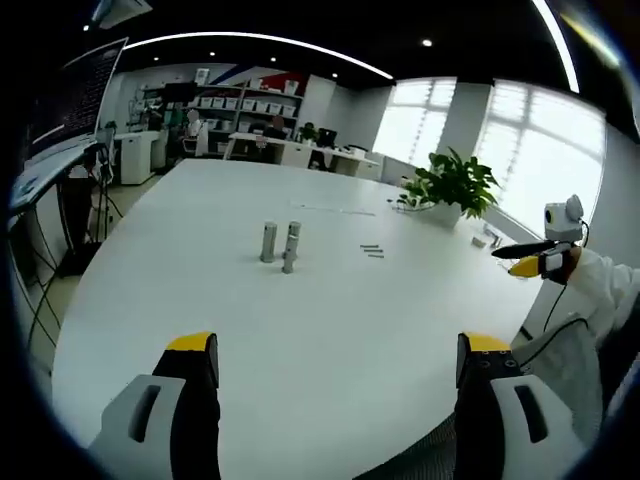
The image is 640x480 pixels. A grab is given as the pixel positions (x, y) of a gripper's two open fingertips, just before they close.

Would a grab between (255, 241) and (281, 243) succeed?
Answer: Yes

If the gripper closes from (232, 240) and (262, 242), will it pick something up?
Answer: No

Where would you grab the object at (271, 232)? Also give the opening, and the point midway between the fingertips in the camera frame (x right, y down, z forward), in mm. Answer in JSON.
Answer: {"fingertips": [[256, 241], [280, 242]], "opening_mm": 40, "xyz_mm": [-104, -3, 327]}

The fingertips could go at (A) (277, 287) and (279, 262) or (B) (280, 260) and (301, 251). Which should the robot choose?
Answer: B

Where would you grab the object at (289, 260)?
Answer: [[275, 252], [303, 257]]

